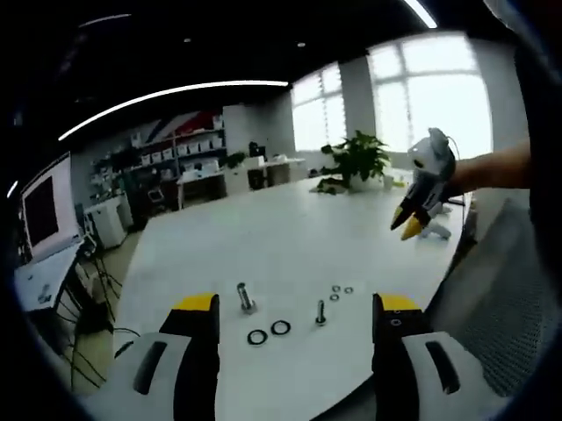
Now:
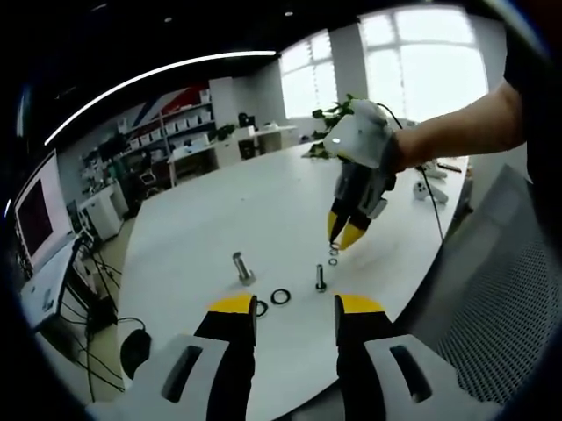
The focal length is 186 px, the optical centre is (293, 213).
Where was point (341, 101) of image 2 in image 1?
[349, 136]
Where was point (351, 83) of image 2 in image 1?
[360, 118]
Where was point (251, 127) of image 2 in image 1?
[261, 157]
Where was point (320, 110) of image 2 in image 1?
[328, 146]
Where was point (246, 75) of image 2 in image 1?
[258, 105]
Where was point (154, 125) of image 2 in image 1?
[166, 144]
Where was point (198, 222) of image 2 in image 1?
[204, 248]
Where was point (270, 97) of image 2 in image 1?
[281, 129]
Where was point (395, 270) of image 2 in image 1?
hidden
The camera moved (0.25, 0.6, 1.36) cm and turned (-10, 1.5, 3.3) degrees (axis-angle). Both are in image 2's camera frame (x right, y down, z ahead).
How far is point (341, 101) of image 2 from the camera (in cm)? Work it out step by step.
Match in image 1: (349, 136)
Lens distortion: too large to triangulate
Estimated depth ~ 263.4 cm
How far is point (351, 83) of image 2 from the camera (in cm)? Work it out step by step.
Match in image 1: (360, 118)
Lens distortion: too large to triangulate
Estimated depth ~ 230.3 cm
